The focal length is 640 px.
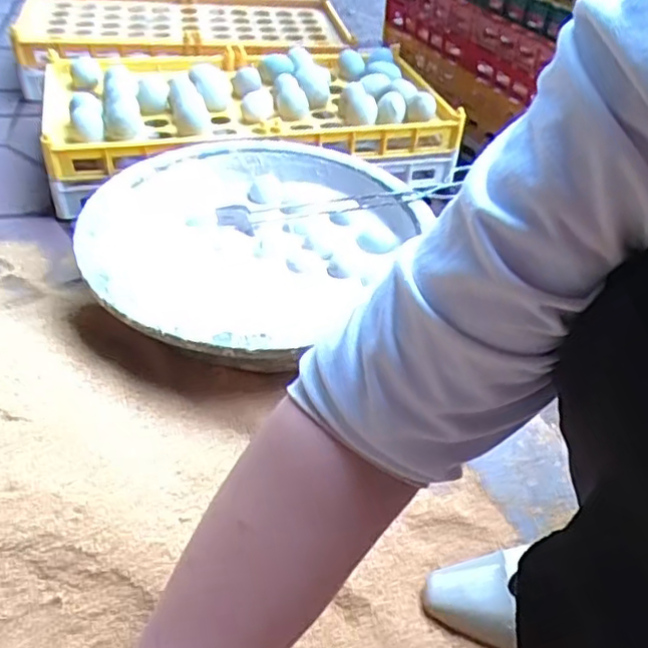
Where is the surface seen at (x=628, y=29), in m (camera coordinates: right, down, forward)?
(0.091, -0.088, 0.191)

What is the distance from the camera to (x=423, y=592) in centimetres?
50.1

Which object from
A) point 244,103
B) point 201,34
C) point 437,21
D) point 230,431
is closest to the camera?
point 230,431

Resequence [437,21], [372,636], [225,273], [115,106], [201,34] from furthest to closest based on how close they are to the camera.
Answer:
[437,21]
[201,34]
[115,106]
[225,273]
[372,636]

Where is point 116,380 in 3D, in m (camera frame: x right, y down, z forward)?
(-0.196, 0.054, 0.606)

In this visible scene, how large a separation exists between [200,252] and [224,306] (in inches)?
3.55

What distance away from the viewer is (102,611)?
1.415ft

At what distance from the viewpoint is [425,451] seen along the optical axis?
0.933ft

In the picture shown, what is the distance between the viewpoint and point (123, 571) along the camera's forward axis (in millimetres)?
442

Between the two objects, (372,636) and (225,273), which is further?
(225,273)

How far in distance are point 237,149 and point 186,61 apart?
1.179ft

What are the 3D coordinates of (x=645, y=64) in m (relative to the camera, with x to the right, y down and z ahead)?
(0.094, -0.075, 0.186)

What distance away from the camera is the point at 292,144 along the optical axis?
0.872m

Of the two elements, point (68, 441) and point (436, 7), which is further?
point (436, 7)

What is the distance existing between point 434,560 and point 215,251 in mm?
429

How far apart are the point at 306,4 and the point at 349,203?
80.3cm

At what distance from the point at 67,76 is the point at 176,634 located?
909mm

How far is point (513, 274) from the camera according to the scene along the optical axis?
22.0cm

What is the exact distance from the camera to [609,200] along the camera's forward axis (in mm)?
198

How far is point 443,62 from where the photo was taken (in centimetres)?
152.3

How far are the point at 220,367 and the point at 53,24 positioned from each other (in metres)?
0.838

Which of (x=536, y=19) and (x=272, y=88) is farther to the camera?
(x=536, y=19)

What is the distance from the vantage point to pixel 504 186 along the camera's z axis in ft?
0.743
